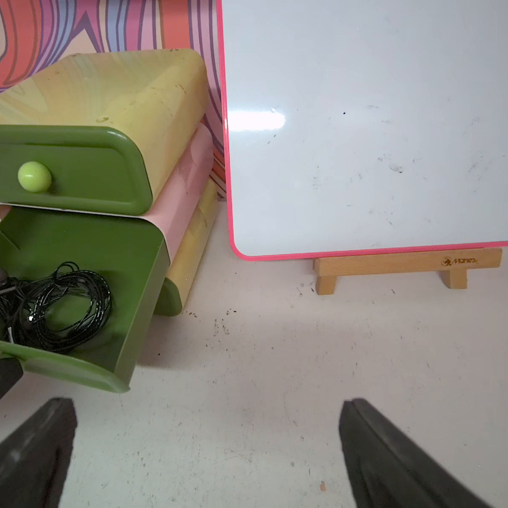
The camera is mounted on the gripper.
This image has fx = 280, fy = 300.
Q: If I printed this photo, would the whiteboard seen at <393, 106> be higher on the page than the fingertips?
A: Yes.
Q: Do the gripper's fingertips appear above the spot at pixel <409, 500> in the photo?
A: Yes.
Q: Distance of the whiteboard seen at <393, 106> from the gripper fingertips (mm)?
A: 339 millimeters, roughly.
